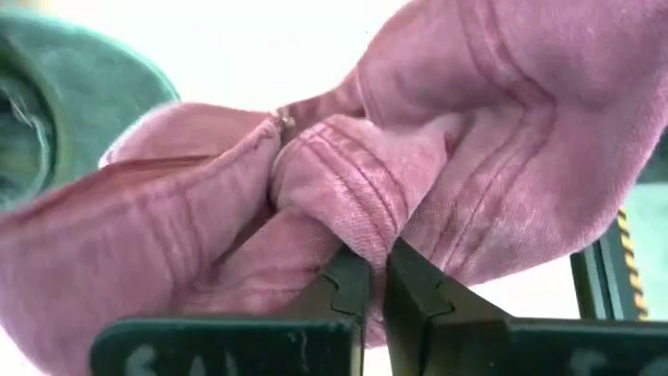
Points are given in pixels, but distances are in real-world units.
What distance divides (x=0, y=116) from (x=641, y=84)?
31.9 cm

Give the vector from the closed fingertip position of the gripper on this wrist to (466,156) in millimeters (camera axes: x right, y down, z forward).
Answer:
(33, -31, 3)

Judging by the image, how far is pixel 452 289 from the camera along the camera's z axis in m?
0.068

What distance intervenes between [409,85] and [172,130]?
83 millimetres

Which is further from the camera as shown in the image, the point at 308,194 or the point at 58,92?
the point at 58,92

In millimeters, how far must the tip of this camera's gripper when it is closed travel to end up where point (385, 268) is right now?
25

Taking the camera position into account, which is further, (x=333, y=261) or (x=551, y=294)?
(x=551, y=294)

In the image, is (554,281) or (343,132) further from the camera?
(554,281)

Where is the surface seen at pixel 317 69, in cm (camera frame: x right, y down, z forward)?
(-1.5, -9.3, 25.6)

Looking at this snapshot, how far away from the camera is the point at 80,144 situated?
218 mm

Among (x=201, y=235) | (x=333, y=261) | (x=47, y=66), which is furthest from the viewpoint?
(x=47, y=66)

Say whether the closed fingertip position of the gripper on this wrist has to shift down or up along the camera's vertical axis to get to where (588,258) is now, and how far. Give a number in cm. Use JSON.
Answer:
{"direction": "down", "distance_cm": 3.0}

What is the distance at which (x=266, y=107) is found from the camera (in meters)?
0.251

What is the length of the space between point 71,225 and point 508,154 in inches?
5.24

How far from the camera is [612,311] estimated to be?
0.793ft

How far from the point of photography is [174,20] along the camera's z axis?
255 mm

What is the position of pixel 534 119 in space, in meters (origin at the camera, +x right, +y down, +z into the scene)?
(0.065, -0.024, 0.110)

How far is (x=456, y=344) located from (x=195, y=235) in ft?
0.275

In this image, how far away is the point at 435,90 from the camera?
111 millimetres

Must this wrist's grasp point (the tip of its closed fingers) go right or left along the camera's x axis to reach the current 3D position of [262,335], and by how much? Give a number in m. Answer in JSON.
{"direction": "left", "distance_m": 0.018}

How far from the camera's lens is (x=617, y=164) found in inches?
3.96

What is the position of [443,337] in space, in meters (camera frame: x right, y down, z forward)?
(0.016, 0.023, 0.052)

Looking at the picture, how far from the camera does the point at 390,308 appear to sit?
0.261 ft

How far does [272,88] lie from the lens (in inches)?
9.95

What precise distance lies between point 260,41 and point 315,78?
0.052 metres

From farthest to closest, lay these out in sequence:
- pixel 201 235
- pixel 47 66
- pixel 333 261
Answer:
pixel 47 66 → pixel 201 235 → pixel 333 261

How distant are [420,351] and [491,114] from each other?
0.277 ft
